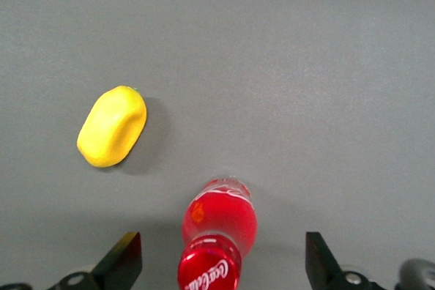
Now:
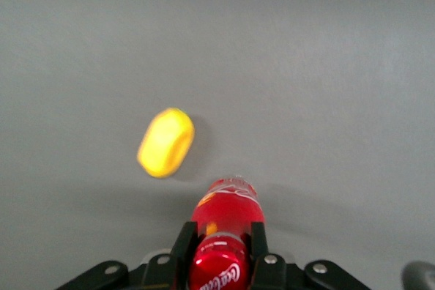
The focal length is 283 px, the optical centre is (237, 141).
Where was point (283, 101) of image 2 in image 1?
[251, 83]
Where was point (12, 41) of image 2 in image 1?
out of view
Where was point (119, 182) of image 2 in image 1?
[54, 177]
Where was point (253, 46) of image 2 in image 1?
[218, 21]
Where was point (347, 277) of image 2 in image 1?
on the gripper
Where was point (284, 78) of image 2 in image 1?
[253, 58]
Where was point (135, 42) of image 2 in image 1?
[81, 11]
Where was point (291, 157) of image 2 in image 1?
[261, 146]
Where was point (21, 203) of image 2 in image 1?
out of view
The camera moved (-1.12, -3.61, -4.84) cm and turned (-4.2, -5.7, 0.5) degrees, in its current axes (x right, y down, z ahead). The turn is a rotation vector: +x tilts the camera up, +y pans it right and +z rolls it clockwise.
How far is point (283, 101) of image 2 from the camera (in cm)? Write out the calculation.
In image 1: (251, 83)
Lens distortion: small
Corrected for the turn = (251, 83) rotated by (4.2, 5.7, -0.5) degrees = (279, 60)
Parallax in y = 60 - 101 = -41 px
Pixels from centre = 60 - 141 = -81 px
Depth = (focal length * move down - pixels from centre * move ahead) / parallax = (283 * (-3.61) - (-81) * (-4.84)) / (-41) = (-1021.63 - 392.04) / (-41) = -1413.67 / (-41) = 34.5 cm
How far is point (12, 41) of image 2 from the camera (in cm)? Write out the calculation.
In image 1: out of view, so can't triangulate
Depth ≈ 36.4 cm
